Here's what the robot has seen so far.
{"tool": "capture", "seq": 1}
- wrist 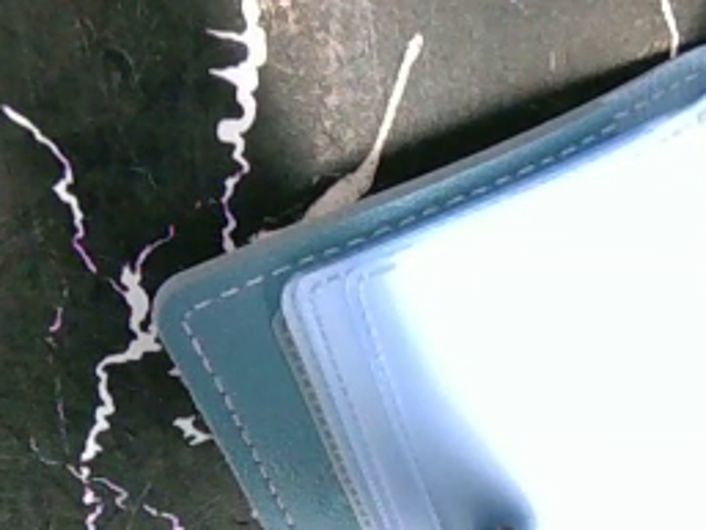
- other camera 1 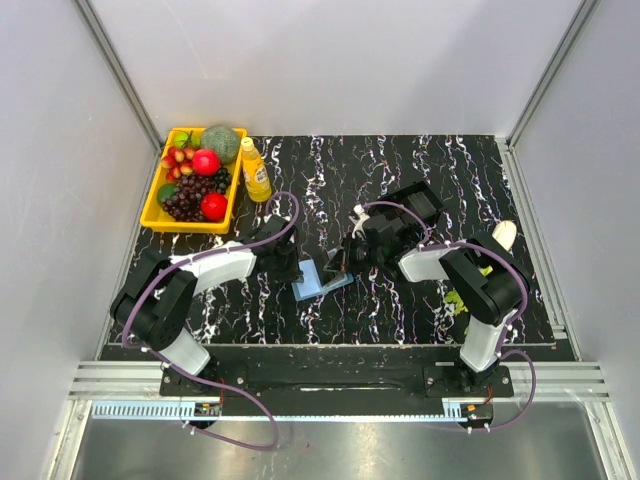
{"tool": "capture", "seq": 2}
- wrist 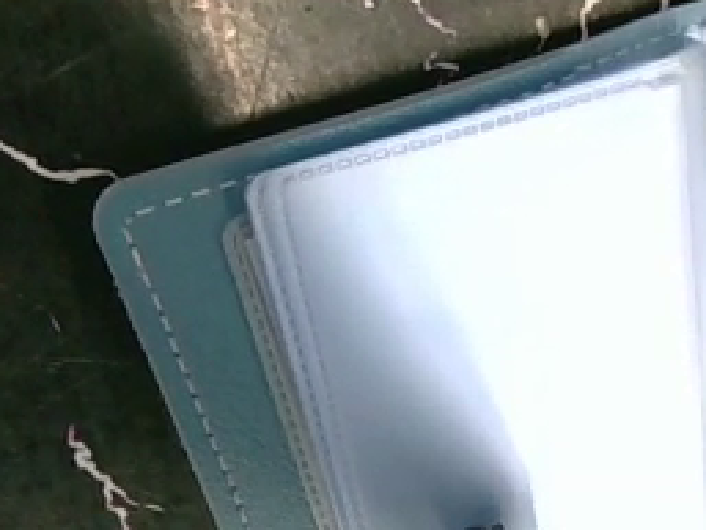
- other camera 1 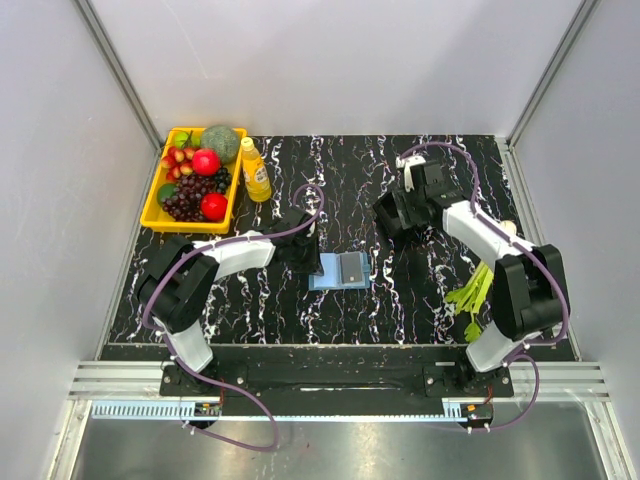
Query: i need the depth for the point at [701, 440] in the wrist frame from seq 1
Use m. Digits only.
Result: 0.149
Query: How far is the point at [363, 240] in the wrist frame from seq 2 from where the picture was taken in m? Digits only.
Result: 0.129
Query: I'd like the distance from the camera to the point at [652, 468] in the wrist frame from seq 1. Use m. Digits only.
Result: 0.148
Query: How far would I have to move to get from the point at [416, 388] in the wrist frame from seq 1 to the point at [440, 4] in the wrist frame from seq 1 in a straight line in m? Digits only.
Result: 0.045
